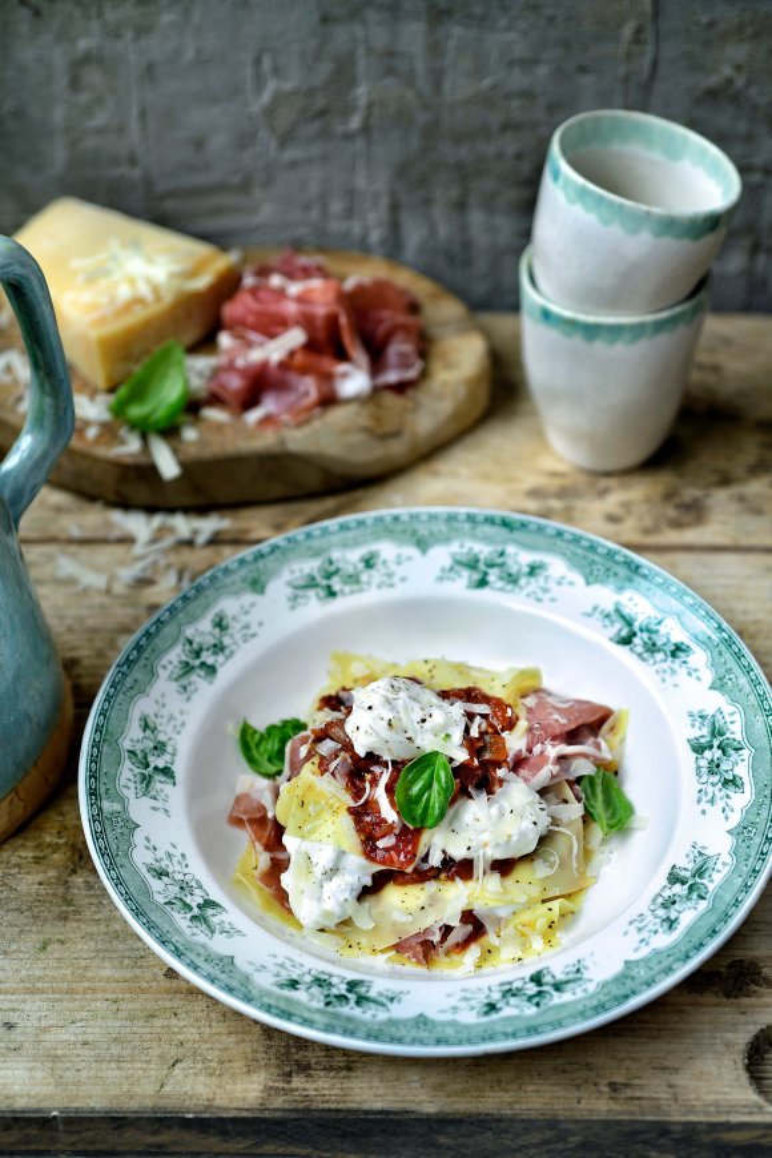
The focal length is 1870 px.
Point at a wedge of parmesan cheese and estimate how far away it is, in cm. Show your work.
Location: (123, 285)
Edge pixels: (16, 237), (216, 322)
Apparent size = sqrt((216 - 16)**2 + (322 - 237)**2) = 217 px
Real size ~ 10.2 cm
Depth = focal length * real size / apparent size = 1870 * 10.2 / 217 = 87.9 cm
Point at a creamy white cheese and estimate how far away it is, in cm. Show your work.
Location: (491, 825)
Edge pixels: (427, 848), (546, 807)
Apparent size = sqrt((546 - 427)**2 + (848 - 807)**2) = 126 px
Real size ~ 4.4 cm
Depth = focal length * real size / apparent size = 1870 * 4.4 / 126 = 65.3 cm
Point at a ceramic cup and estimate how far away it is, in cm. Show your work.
Location: (606, 376)
Edge pixels: (521, 322), (675, 413)
Apparent size = sqrt((675 - 521)**2 + (413 - 322)**2) = 179 px
Real size ~ 7.8 cm
Depth = focal length * real size / apparent size = 1870 * 7.8 / 179 = 81.5 cm
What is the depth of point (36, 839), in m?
0.708
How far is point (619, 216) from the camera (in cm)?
75.9
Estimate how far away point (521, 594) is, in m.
0.754
